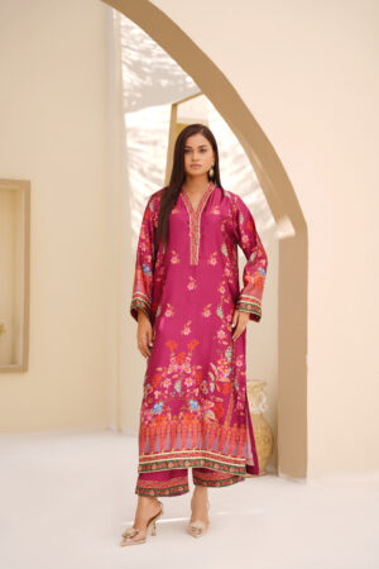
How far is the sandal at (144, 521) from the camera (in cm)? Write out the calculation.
Edge pixels: (154, 498), (134, 545)
True size: about 20.9 cm
Size in the image = sqrt((154 - 134)^2 + (545 - 498)^2) = 51 px
Focal length: about 950 px
Depth = focal length * true size / size in the image = 950 * 20.9 / 51 = 389.3 cm
